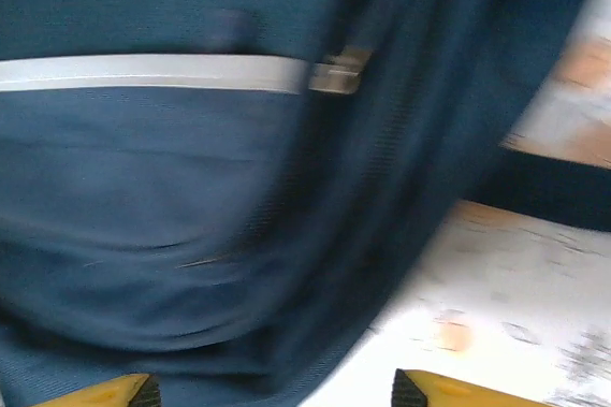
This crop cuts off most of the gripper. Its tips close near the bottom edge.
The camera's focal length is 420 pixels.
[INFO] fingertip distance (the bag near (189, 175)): 7.4 cm
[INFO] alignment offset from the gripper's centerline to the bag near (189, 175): left: 2.7 cm; up: 3.1 cm
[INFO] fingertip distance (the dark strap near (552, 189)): 13.7 cm
